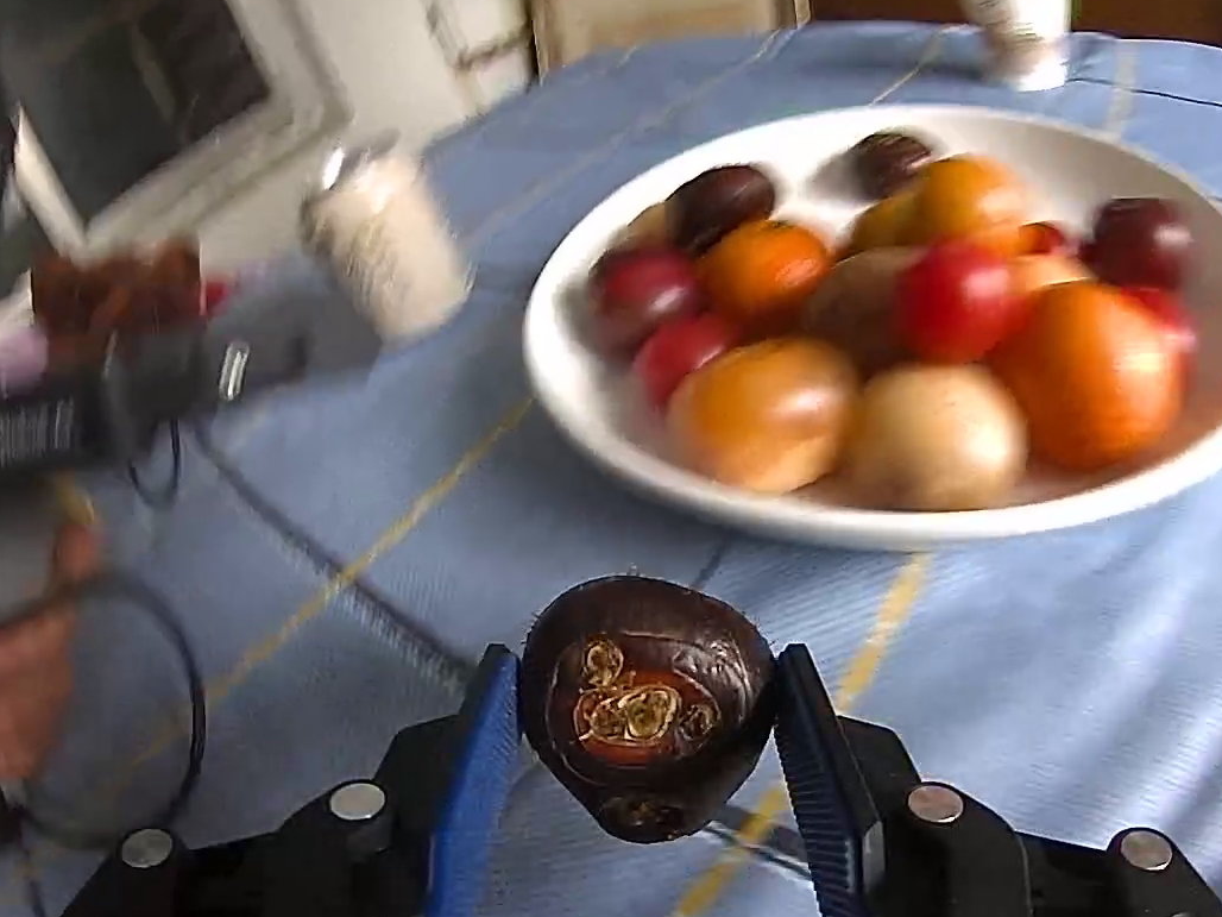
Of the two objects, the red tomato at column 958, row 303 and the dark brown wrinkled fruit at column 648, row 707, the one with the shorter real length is the red tomato.
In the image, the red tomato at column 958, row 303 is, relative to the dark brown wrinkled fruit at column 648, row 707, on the right.
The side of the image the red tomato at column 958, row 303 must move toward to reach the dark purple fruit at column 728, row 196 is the left.
